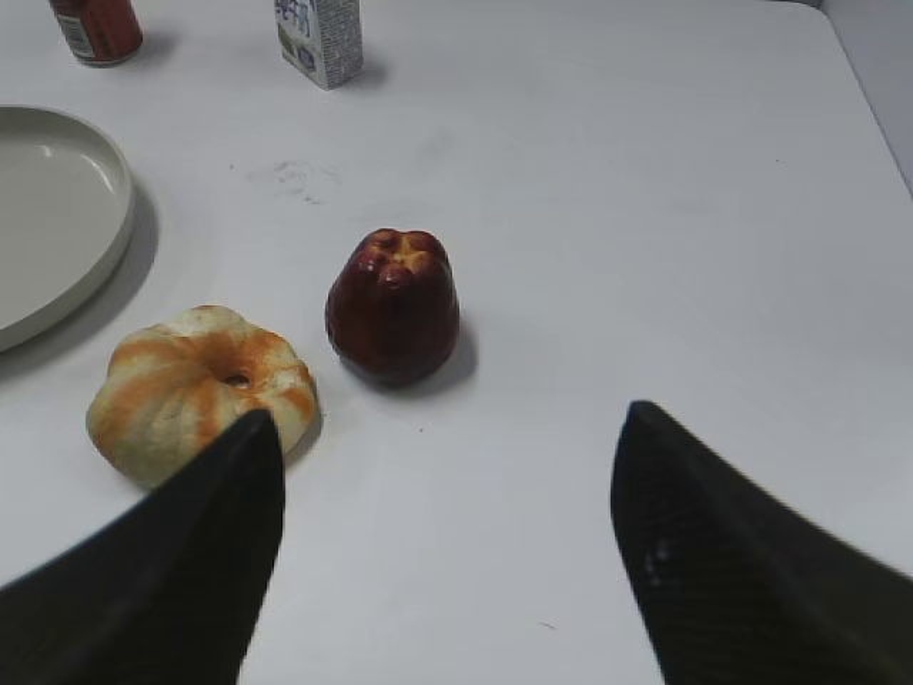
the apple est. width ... 67 millimetres
